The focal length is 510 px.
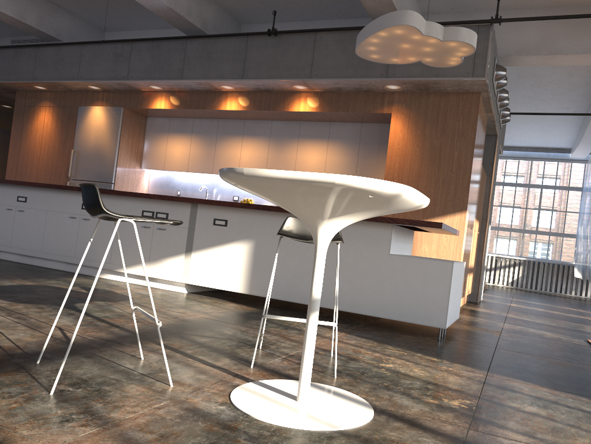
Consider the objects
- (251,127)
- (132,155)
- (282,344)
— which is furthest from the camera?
(132,155)

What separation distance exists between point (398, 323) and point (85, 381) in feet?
10.7

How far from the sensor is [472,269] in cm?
767

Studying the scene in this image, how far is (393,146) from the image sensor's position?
657 centimetres

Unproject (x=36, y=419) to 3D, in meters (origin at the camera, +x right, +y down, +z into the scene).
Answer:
(-0.94, 0.62, 1.71)

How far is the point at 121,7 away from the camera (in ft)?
26.5

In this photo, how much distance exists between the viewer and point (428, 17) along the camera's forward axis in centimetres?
706

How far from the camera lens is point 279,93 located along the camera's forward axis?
23.8ft

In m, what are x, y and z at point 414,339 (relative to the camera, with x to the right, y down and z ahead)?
(0.79, 0.86, 4.12)

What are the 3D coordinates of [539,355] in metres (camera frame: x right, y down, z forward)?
(1.77, 0.97, 4.07)

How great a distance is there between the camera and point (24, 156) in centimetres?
910

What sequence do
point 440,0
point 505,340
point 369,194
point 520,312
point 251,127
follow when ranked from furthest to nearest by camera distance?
point 251,127, point 520,312, point 440,0, point 505,340, point 369,194

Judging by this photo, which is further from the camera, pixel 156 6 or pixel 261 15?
pixel 261 15

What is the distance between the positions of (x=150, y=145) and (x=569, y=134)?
979 cm

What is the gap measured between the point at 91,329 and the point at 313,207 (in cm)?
185

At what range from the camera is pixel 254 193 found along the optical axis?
6.90 ft

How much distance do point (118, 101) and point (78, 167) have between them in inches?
51.5

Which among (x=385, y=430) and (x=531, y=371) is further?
(x=531, y=371)

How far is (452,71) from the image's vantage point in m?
5.86

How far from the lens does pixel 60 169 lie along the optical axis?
8.76 m

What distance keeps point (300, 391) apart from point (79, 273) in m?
4.41

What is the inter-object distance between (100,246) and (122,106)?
361 cm

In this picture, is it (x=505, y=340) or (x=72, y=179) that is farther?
(x=72, y=179)
